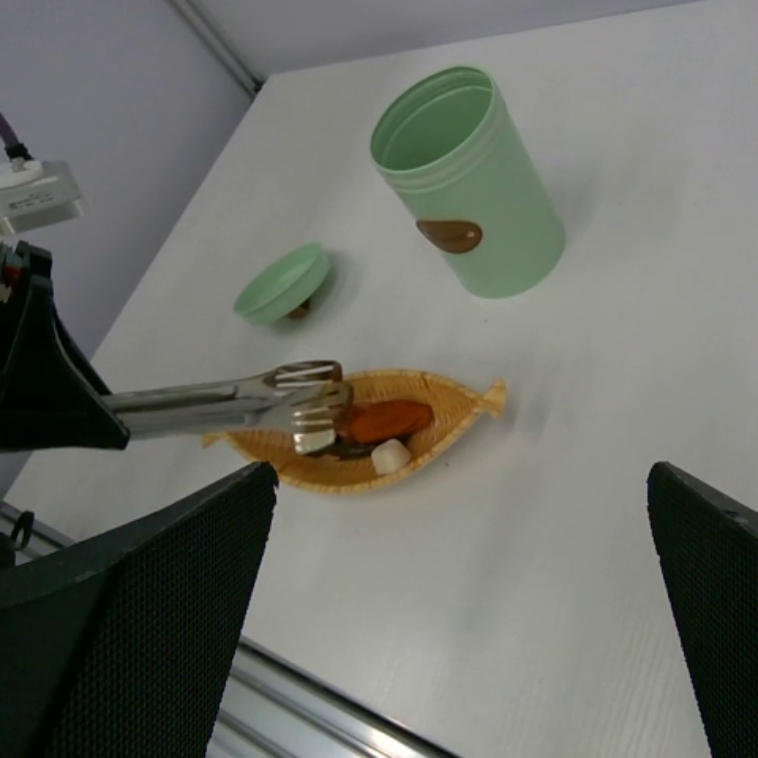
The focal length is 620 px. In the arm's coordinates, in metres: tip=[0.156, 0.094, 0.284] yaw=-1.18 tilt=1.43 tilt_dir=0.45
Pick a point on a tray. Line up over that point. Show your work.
Tray: pixel (454, 414)
Where the gripper would land: (655, 640)
Offset right in the image ≈ -0.123 m
Offset up in the image ≈ 0.169 m
Image right, in the arm's axes = (cos(yaw), sin(yaw)) = (cos(-1.18), sin(-1.18)) = (0.381, -0.925)
Image up, in the arm's axes = (-sin(yaw), cos(yaw)) = (0.925, 0.381)
Move = offset right × image right + offset up × image up = -0.123 × (0.381, -0.925) + 0.169 × (0.925, 0.381) = (0.109, 0.178) m
New position = tip + move = (0.156, 0.094) + (0.109, 0.178) = (0.265, 0.272) m
Distance to move = √(0.109² + 0.178²) = 0.209 m
Lined up to begin with (within 0.02 m)? 0.209 ≥ 0.02, so no
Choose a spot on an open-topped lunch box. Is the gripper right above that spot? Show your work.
Open-topped lunch box: pixel (480, 206)
Where the gripper would land: (655, 640)
Offset right in the image ≈ -0.065 m
Offset up in the image ≈ 0.289 m
Image right, in the arm's axes = (cos(yaw), sin(yaw)) = (cos(-1.18), sin(-1.18)) = (0.381, -0.925)
Image up, in the arm's axes = (-sin(yaw), cos(yaw)) = (0.925, 0.381)
Move = offset right × image right + offset up × image up = -0.065 × (0.381, -0.925) + 0.289 × (0.925, 0.381) = (0.243, 0.170) m
New position = tip + move = (0.156, 0.094) + (0.243, 0.170) = (0.399, 0.264) m
Distance to move = √(0.243² + 0.170²) = 0.297 m
Lined up (within 0.02 m)? 0.297 ≥ 0.02, so no
